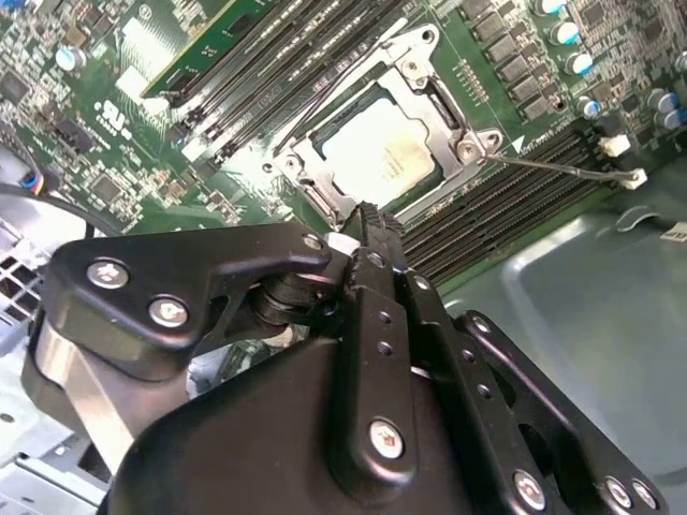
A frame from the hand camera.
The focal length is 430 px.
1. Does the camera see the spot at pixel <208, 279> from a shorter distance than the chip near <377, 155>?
yes
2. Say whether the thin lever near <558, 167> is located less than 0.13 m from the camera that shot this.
no
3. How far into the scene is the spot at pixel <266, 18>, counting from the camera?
roughly 0.175 m
